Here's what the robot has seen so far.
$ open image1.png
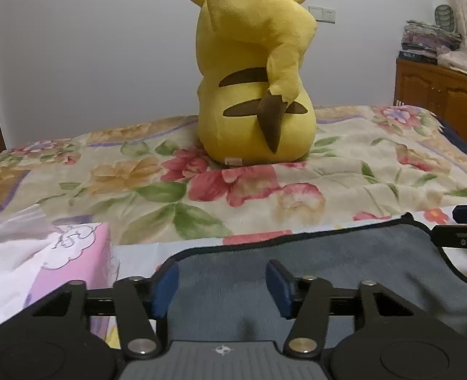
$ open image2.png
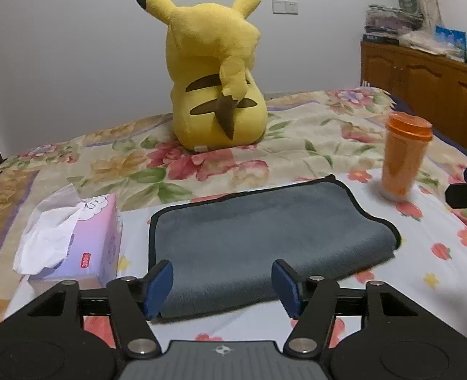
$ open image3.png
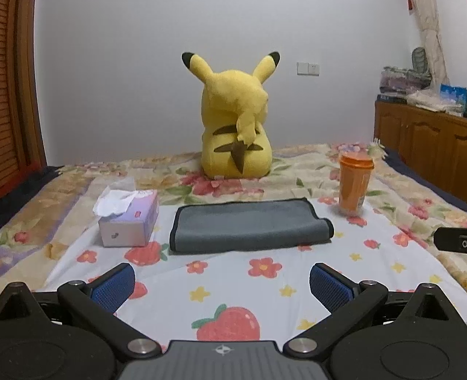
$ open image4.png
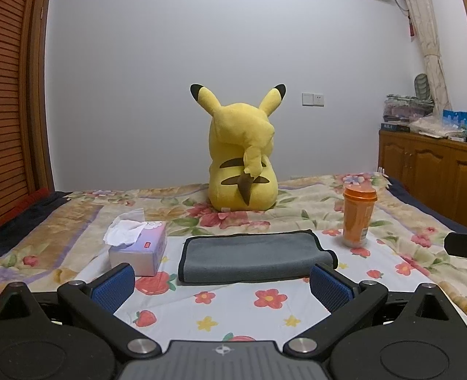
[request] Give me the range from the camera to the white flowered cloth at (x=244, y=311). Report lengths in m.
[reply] Close to 0.381m.
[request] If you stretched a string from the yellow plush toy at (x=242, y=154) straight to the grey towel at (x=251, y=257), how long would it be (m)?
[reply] Approximately 0.408m.
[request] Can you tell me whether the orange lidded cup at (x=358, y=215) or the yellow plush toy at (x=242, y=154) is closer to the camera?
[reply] Looks like the orange lidded cup.
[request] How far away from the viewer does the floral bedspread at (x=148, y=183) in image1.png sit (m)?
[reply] Around 0.442m.
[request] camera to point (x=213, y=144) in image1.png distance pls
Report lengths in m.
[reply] Close to 0.479m.
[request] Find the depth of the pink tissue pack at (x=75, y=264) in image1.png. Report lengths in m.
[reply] 0.169m from the camera.
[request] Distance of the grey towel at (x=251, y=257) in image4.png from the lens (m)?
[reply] It's 0.522m away.
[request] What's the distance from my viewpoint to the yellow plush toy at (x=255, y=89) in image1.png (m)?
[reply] Estimated at 0.430m.
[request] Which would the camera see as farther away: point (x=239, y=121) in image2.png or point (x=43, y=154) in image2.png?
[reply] Point (x=43, y=154) in image2.png, it's more distant.
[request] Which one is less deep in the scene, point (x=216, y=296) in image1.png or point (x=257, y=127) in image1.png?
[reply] Closer: point (x=216, y=296) in image1.png
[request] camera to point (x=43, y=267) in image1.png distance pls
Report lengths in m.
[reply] Roughly 0.156m from the viewpoint.
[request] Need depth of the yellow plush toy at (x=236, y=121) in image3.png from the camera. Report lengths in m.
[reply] Depth: 0.817m.
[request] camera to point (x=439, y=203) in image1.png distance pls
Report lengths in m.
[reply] I'd say 0.356m.
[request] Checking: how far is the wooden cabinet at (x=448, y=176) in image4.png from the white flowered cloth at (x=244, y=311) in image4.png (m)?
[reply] 1.487m
